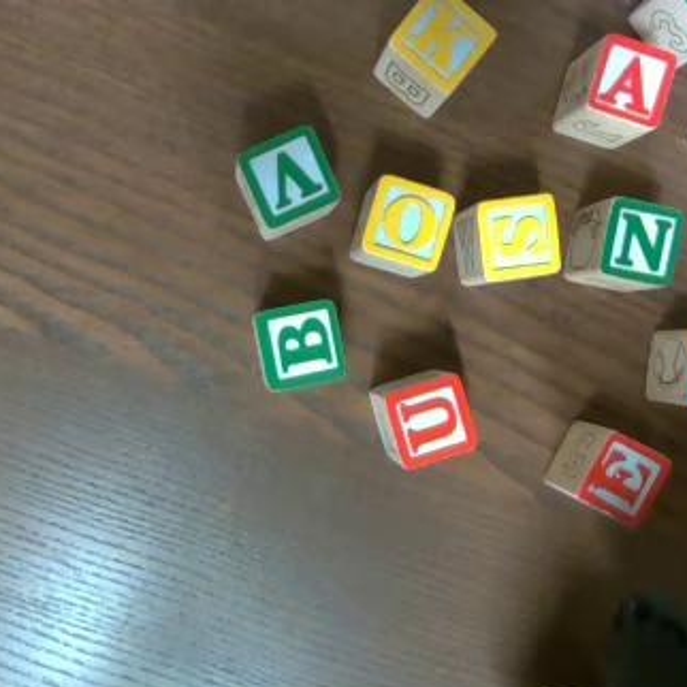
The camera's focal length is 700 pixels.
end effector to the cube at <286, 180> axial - 7.5 inches
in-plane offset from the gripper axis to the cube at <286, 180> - 0.3 inches right / 1.1 inches up
